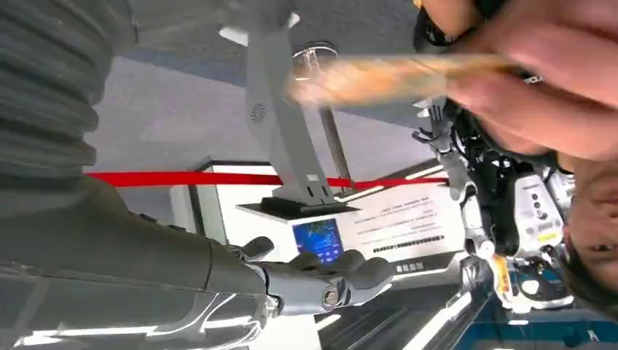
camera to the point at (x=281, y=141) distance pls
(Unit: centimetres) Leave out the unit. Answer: 132.9
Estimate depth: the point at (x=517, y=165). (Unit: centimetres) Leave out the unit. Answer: 168.2
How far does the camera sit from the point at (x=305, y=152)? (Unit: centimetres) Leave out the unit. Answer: 138.9
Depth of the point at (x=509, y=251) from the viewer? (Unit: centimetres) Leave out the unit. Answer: 157.4
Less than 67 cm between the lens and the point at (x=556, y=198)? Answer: no
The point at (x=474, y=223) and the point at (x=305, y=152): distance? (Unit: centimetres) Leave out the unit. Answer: 93.0
